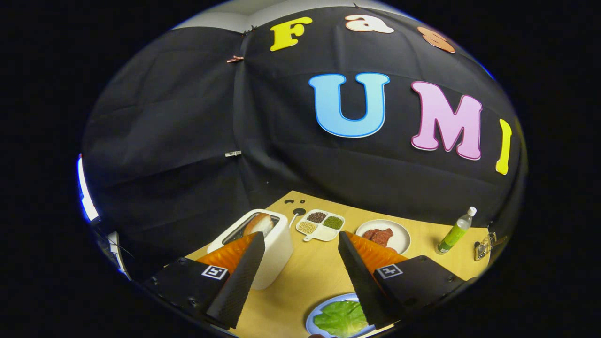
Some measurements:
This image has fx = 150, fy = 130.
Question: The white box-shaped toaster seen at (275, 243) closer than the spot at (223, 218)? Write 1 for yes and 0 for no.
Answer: 1

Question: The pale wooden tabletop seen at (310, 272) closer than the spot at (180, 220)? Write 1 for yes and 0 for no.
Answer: 1

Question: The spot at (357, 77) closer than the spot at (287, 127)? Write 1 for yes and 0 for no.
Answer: 1

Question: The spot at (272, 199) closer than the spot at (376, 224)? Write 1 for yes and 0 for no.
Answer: 0

